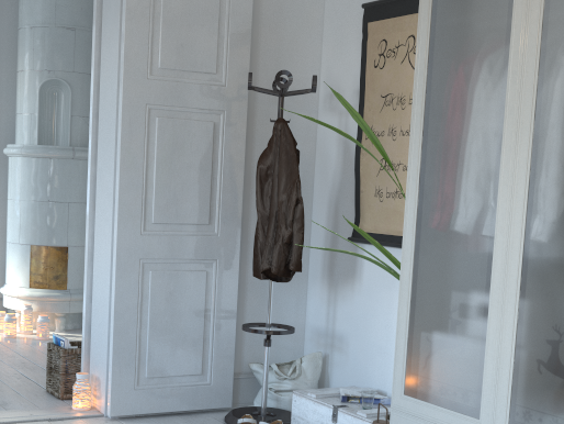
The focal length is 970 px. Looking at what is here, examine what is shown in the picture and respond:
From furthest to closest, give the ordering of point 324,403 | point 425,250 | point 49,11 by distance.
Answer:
point 49,11, point 425,250, point 324,403

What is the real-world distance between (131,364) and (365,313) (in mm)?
1156

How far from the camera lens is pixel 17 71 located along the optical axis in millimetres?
7101

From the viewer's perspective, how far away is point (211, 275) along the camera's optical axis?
475 cm

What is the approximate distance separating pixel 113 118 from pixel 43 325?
2.51 metres

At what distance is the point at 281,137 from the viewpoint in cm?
451

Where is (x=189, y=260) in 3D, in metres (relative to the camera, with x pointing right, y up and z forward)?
(-0.45, -0.23, 4.67)

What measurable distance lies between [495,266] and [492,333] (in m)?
0.20

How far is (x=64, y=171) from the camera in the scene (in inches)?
271

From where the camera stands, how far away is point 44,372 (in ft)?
18.0

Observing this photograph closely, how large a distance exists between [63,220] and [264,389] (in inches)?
111

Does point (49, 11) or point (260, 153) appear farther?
point (49, 11)

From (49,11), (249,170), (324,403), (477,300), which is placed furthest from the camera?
(49,11)

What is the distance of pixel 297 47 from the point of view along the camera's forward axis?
504cm

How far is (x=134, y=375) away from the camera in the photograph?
4.54 meters

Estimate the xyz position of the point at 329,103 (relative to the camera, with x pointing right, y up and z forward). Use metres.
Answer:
(0.24, 0.55, 5.05)

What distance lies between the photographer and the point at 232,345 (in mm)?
4823

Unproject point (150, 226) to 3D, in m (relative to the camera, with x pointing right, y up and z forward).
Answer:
(-0.62, -0.07, 4.56)

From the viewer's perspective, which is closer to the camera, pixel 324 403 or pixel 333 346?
pixel 324 403

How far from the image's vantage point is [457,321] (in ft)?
19.1

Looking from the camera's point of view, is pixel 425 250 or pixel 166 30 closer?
pixel 166 30

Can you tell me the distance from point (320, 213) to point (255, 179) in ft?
1.31

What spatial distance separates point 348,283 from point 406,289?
4.97 feet
